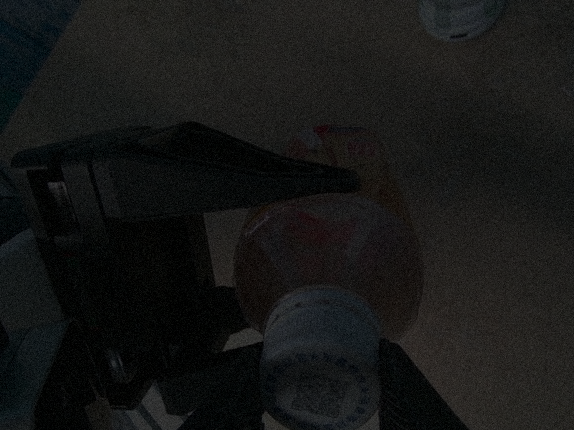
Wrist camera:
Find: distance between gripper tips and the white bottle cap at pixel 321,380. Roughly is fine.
0.01 m
